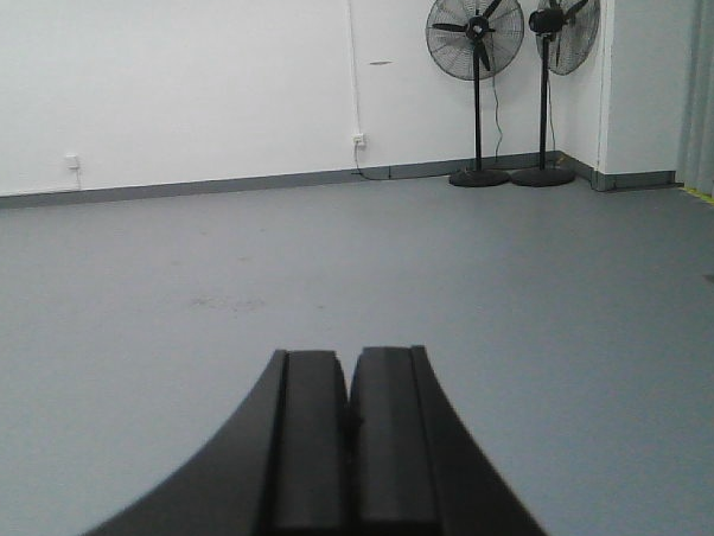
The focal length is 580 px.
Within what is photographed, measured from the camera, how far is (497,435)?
4.820 feet

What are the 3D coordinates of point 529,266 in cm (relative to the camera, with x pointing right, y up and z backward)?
(71.1, 0.8, -243.8)

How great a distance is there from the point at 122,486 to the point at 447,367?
3.050ft

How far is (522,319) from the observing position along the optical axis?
79.53 inches

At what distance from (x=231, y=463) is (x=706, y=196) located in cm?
344.4

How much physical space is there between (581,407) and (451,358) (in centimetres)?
40.4

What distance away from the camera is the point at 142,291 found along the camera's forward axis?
2550 millimetres

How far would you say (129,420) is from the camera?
1666 millimetres

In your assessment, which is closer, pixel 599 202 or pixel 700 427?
pixel 700 427

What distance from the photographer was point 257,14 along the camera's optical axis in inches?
143.81

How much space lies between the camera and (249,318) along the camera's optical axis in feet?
7.224

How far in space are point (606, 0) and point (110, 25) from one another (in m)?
2.947

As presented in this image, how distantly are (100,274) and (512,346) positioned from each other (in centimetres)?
196.0

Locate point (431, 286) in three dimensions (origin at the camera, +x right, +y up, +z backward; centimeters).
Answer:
(29.3, -7.3, -232.8)

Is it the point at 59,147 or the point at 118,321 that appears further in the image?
the point at 59,147

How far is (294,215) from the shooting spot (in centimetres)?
342.6

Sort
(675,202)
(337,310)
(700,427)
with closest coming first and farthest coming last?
(700,427) → (337,310) → (675,202)

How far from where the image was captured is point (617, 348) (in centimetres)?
180.5

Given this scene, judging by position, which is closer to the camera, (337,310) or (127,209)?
(337,310)

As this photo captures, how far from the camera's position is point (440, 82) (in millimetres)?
3800

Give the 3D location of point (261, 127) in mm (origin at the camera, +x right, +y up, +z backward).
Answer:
(-648, 954, -3932)

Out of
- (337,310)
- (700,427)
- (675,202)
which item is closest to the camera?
(700,427)

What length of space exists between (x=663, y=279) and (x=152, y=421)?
6.024 ft
